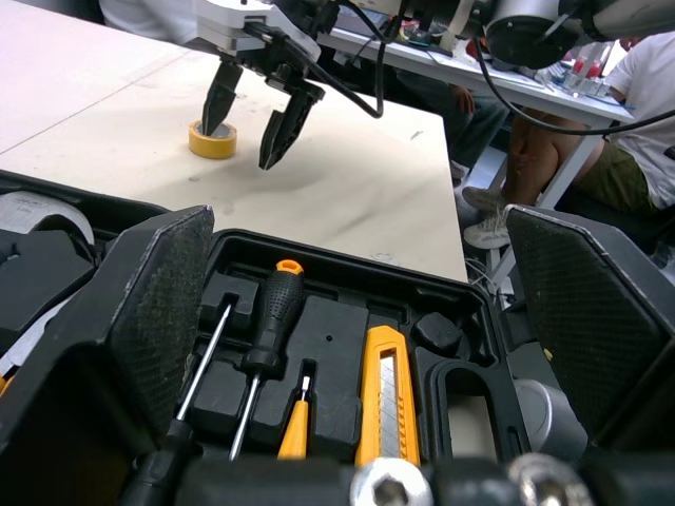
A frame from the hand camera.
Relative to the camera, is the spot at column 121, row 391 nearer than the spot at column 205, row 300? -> yes
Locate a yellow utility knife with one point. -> column 382, row 394
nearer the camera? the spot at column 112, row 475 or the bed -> This photo doesn't show any bed.
